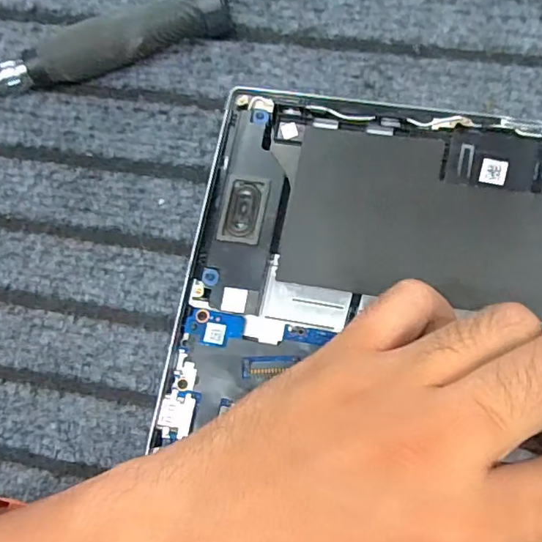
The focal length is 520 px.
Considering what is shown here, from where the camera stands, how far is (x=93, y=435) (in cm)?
23.3

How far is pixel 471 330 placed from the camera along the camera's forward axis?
0.434ft

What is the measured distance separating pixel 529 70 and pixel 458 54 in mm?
32

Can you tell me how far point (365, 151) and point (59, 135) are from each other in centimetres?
15.1

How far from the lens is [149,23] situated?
0.264 meters

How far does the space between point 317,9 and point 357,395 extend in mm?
202

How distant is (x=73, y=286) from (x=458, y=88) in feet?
0.642

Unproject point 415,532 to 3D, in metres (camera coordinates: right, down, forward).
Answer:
(0.034, 0.061, 0.109)

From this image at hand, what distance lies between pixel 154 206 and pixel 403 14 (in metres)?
0.143

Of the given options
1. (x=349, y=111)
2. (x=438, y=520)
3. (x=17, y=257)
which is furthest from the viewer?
(x=17, y=257)

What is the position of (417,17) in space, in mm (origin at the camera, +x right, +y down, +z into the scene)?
(68, -111, 255)

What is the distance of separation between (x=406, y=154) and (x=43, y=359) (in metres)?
0.186

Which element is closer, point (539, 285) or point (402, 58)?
point (539, 285)

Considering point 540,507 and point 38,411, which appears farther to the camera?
point 38,411

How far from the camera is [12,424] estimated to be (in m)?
0.242

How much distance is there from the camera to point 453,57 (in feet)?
0.800

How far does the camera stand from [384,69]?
25.1 centimetres

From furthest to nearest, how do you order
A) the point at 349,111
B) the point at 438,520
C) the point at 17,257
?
1. the point at 17,257
2. the point at 349,111
3. the point at 438,520

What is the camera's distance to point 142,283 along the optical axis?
24.8 centimetres

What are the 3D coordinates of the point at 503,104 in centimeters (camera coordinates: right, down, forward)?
(10.3, -7.0, 23.3)

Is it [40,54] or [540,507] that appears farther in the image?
[40,54]

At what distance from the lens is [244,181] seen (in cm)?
23.5

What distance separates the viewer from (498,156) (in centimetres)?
21.5
